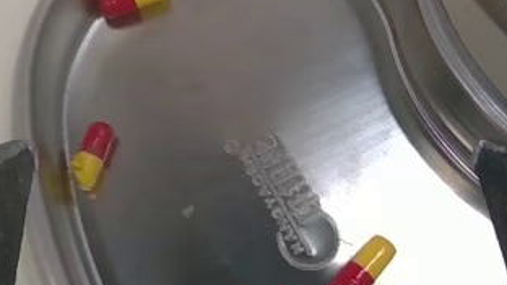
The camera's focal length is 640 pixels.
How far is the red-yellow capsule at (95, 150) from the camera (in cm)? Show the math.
Physical size ≈ 1.8 cm
Opposite edges: (79, 183), (108, 124)
Size in the image = √((108 − 79)² + (183 − 124)²) = 66 px
Distance = focal length × physical size / size in the image = 640 × 1.8 / 66 = 17.5 cm
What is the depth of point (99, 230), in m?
0.165
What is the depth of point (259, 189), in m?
0.172
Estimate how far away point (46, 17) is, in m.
0.177
